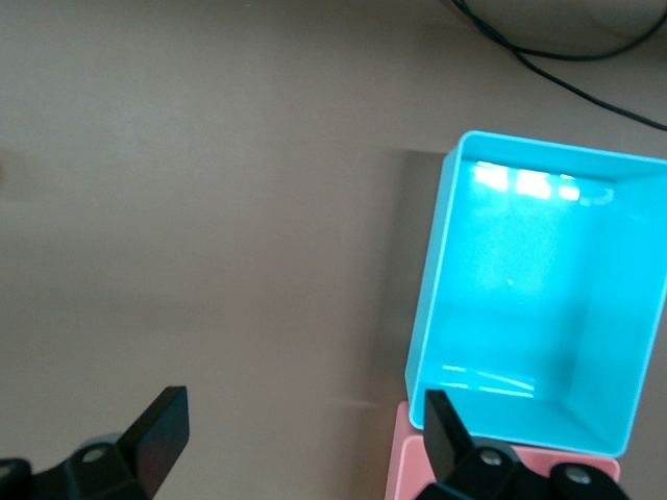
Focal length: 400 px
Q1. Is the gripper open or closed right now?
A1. The gripper is open, with a wide gap between its two black fingers.

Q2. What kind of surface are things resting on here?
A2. A plain, smooth greyish-beige surface

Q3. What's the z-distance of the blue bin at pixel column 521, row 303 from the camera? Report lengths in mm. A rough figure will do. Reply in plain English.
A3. Its depth is about 526 millimetres.

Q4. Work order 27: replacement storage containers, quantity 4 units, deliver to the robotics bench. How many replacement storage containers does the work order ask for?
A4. The work order asks for 4 units.

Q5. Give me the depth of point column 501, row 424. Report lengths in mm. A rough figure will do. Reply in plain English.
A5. It's roughly 462 millimetres from the lens.

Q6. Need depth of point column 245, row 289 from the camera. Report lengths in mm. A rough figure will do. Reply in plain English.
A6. Somewhere near 525 millimetres.

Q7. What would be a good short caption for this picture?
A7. Robot gripper near stacked plastic bins

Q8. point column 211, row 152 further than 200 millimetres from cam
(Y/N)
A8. Y

